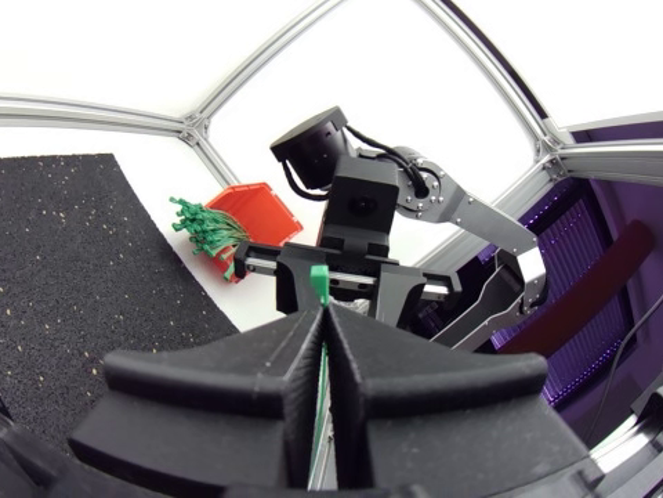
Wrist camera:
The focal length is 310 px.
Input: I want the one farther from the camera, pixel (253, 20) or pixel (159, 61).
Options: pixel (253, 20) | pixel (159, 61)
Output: pixel (253, 20)
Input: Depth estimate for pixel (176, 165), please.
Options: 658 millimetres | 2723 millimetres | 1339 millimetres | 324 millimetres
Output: 658 millimetres
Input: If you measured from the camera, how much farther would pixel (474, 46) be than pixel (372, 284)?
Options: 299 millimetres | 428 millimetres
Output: 428 millimetres
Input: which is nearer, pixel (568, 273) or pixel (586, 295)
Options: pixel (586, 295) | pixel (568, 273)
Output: pixel (586, 295)
